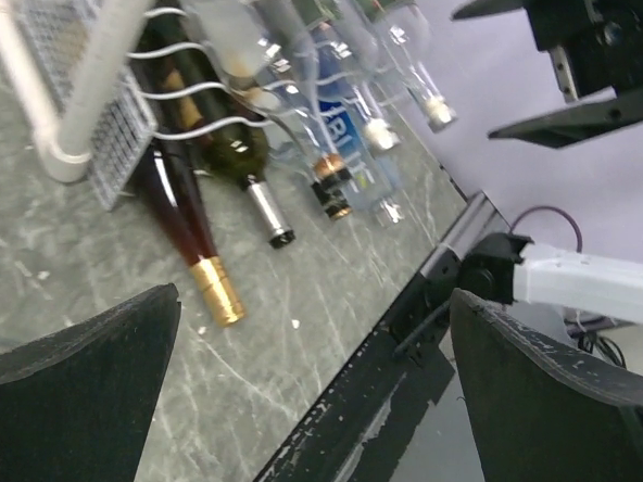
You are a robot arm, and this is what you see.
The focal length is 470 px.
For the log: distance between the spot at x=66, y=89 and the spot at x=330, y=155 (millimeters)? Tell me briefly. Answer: The distance of the spot at x=66, y=89 from the spot at x=330, y=155 is about 247 mm.
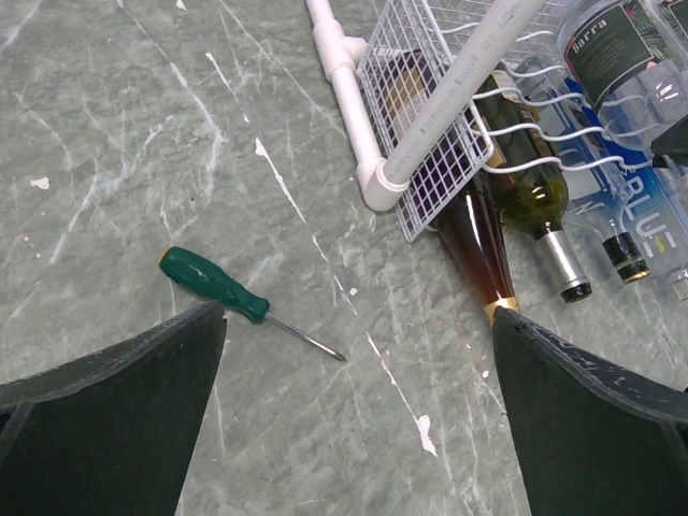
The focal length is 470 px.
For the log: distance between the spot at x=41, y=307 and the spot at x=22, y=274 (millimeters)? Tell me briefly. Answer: The distance of the spot at x=41, y=307 from the spot at x=22, y=274 is about 29 mm.
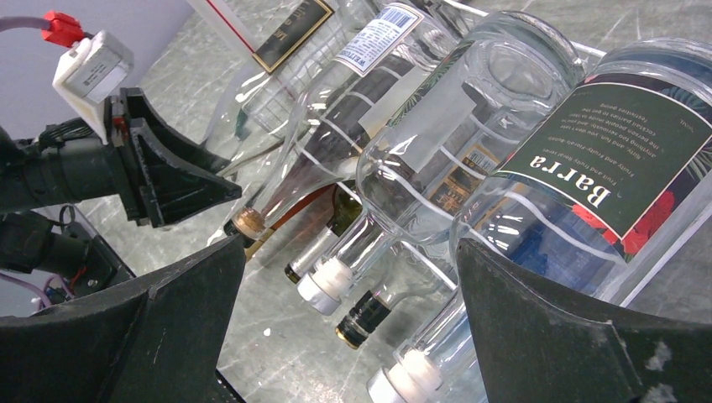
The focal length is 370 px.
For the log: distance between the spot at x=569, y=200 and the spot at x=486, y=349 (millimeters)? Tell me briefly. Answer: The distance of the spot at x=569, y=200 from the spot at x=486, y=349 is about 88 mm.
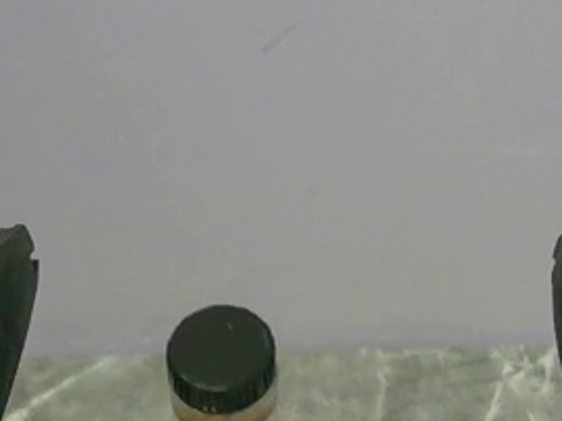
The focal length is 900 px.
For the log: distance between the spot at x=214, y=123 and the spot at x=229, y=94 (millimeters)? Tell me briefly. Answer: The distance of the spot at x=214, y=123 from the spot at x=229, y=94 is about 20 mm.
